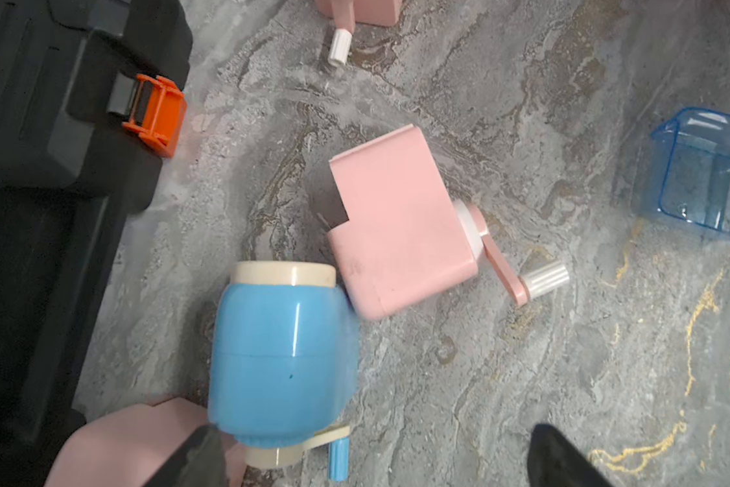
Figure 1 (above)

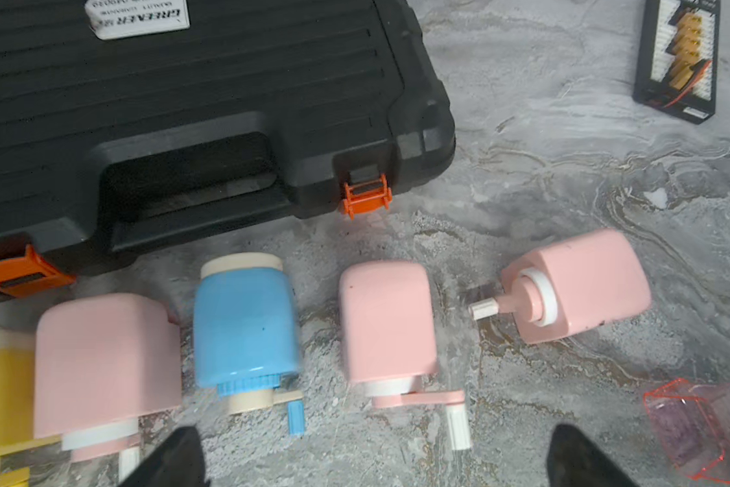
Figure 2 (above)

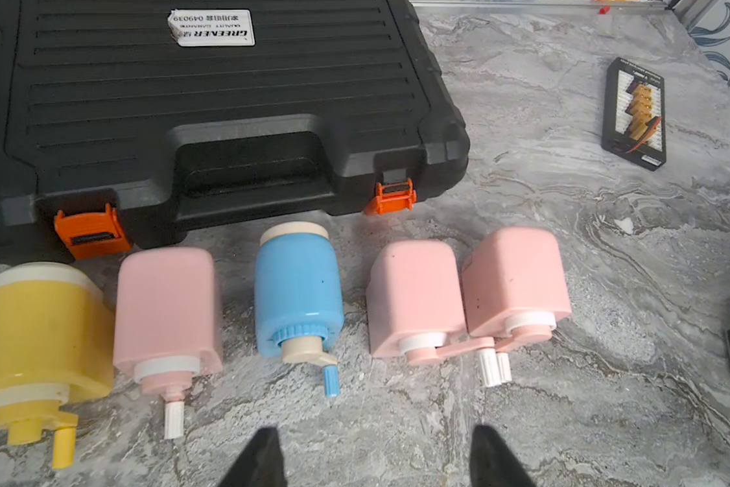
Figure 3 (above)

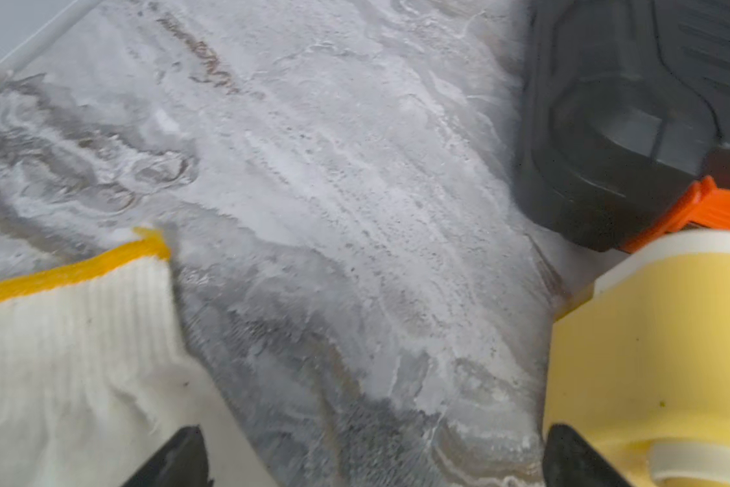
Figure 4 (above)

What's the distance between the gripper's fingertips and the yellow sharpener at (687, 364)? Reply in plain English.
The gap is 88 millimeters.
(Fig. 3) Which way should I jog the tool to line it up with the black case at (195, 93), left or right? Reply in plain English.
Left, no doubt.
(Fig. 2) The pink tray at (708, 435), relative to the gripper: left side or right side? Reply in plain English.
The answer is right.
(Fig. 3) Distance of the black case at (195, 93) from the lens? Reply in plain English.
About 327 millimeters.
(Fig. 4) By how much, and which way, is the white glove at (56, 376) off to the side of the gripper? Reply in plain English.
About 107 millimeters to the left.
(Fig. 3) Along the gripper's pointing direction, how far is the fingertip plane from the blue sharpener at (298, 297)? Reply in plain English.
152 millimeters from the fingertips.
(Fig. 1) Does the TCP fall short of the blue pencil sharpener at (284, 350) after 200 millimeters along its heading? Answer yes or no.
no
